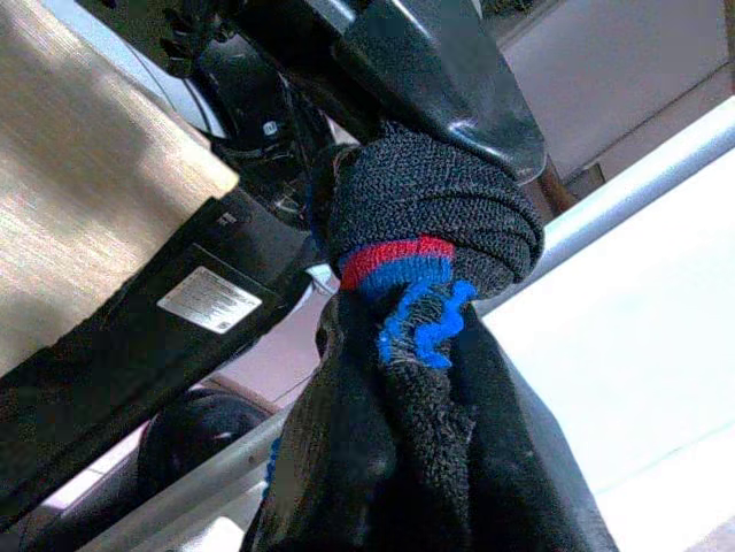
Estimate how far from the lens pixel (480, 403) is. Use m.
0.061 m
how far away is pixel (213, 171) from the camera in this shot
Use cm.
28.8 cm
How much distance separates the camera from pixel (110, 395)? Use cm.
38.9 cm
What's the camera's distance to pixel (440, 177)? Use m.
0.078 m
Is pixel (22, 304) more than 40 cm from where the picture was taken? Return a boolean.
false
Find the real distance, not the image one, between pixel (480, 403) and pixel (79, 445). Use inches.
19.8 in
